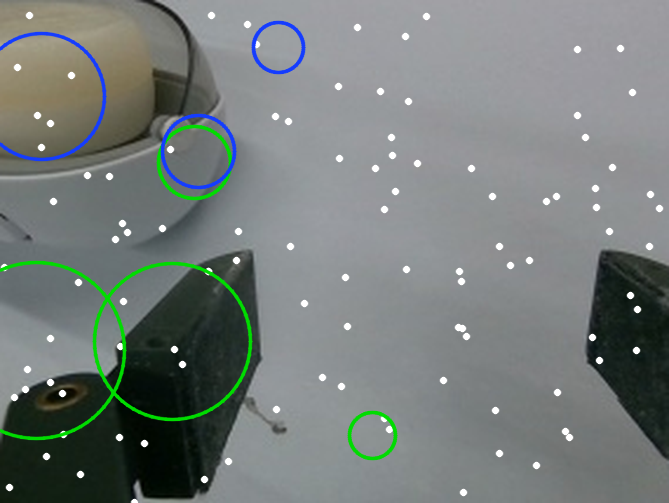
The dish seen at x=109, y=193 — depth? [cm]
15.6 cm
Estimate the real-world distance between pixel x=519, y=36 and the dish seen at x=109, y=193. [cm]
16.1 cm
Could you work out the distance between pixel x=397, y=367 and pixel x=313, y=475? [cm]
3.8 cm
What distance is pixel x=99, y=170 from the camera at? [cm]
15.0 cm
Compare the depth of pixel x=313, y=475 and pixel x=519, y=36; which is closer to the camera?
Pixel x=313, y=475
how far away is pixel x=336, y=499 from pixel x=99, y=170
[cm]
11.2 cm
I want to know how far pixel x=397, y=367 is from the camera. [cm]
14.9 cm
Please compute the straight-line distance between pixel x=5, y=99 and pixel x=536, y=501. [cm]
18.1 cm
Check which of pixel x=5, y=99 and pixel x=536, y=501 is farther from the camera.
Pixel x=5, y=99
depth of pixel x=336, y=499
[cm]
13.7 cm
